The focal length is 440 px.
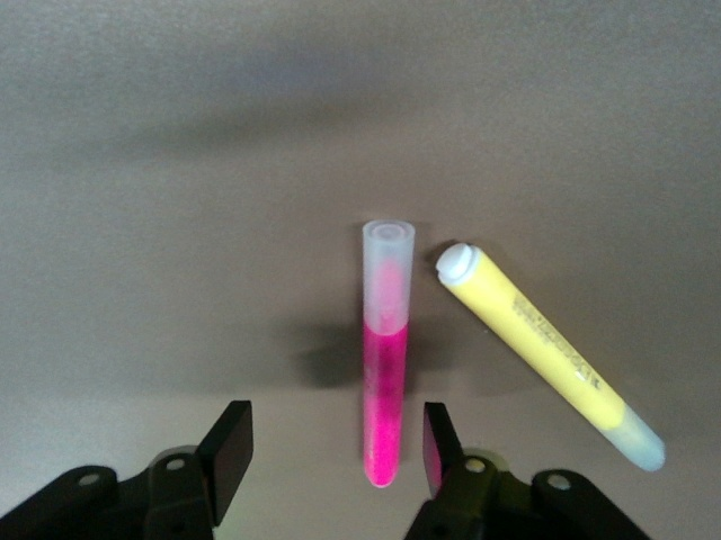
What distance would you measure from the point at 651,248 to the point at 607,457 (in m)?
0.11

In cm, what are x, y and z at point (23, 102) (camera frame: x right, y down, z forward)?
(-9.7, -4.9, 12.3)

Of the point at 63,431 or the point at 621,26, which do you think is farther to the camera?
the point at 63,431

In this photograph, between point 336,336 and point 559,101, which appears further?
point 336,336

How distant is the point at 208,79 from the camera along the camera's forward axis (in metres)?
0.12

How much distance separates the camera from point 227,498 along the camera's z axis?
0.13 meters

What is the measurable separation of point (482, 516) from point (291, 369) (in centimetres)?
10.5

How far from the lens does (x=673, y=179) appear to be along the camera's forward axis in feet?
0.40

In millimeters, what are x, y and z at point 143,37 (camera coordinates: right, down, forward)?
(-56, -61, 111)

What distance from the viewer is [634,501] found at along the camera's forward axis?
21.1cm

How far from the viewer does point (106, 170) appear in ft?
0.44

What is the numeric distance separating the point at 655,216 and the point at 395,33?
3.60 inches

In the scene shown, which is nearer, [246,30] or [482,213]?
[246,30]

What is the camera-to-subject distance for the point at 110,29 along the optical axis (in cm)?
11.1

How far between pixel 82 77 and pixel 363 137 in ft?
0.26

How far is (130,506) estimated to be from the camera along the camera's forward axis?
104mm

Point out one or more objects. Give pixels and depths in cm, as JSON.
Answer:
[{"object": "yellow marker", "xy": [549, 354], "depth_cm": 14.8}, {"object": "pink marker", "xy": [383, 384], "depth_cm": 16.4}]

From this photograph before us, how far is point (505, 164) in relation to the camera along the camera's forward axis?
4.83 inches
